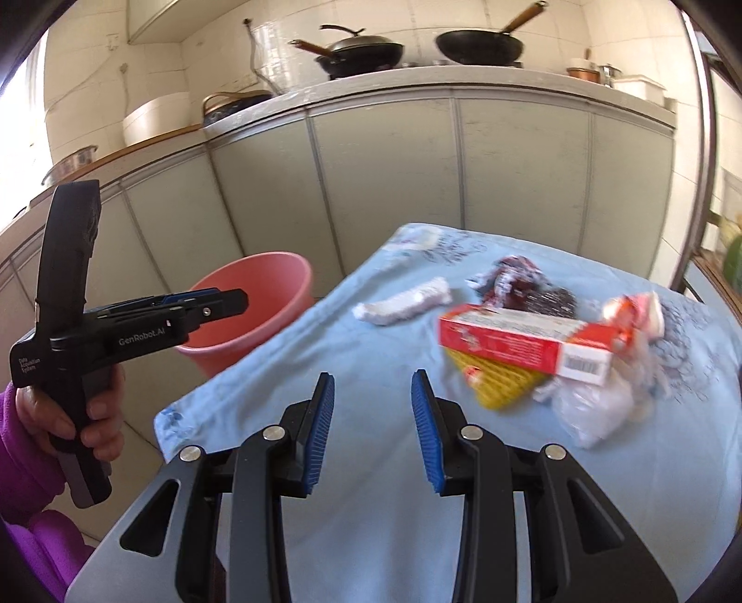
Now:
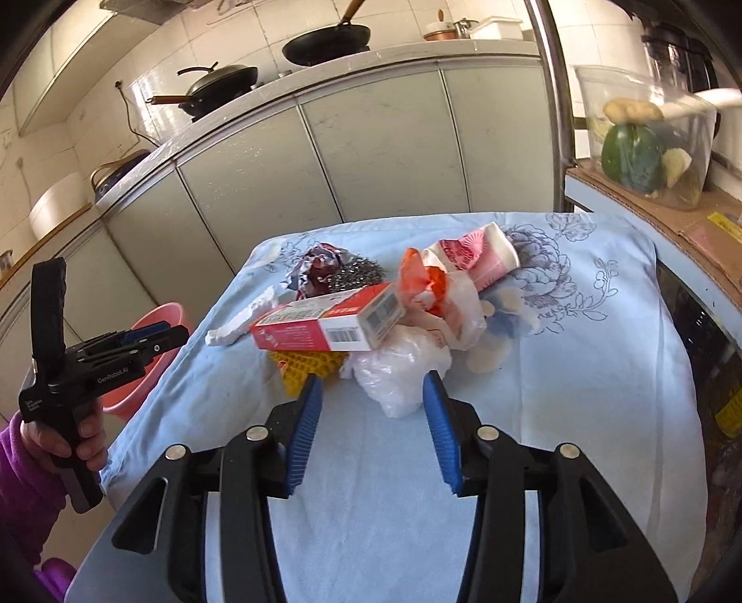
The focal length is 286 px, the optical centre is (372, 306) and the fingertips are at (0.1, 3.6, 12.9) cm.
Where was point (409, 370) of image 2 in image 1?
[617, 410]
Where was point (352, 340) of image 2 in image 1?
[589, 372]
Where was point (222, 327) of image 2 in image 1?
[378, 304]
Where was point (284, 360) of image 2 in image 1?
[477, 366]
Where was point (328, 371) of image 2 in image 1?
[523, 389]
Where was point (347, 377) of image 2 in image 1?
[540, 400]
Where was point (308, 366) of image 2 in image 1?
[508, 380]
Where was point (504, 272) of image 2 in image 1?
[651, 339]
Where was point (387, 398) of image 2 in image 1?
[590, 429]
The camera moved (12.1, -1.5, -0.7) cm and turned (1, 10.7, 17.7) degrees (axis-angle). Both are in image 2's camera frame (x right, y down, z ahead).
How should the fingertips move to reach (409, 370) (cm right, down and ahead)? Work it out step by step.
In image 1: (617, 410)
Lens distortion: too large to triangulate
Depth by eye ≈ 15.4 cm
Right of the camera = (x - centre x) · depth / focal length = (409 - 372) · 15.4 / 286 = 2.0 cm
Down from the camera = (y - centre y) · depth / focal length = (370 - 306) · 15.4 / 286 = 3.4 cm
Offset = (right, down, depth) - fingertips = (2.0, 3.4, 15.4) - (0.1, 3.6, 12.9) = (1.9, -0.2, 2.5) cm
Between the fingers? no
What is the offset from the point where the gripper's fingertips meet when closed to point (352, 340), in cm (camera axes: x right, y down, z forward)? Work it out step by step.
In image 1: (589, 372)
Lens distortion: too large to triangulate
Depth by eye ≈ 16.1 cm
Right of the camera = (x - centre x) · depth / focal length = (352 - 372) · 16.1 / 286 = -1.1 cm
Down from the camera = (y - centre y) · depth / focal length = (340 - 306) · 16.1 / 286 = 1.9 cm
Offset = (right, down, depth) - fingertips = (-1.1, 1.9, 16.1) - (0.1, 3.6, 12.9) = (-1.2, -1.7, 3.2) cm
Between the fingers? no
